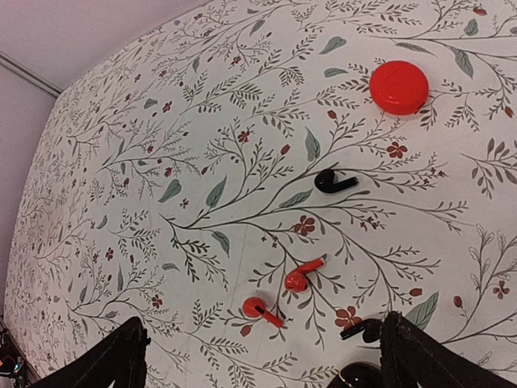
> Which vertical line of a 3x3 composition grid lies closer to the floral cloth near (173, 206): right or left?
Left
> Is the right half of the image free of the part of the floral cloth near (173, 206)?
Yes
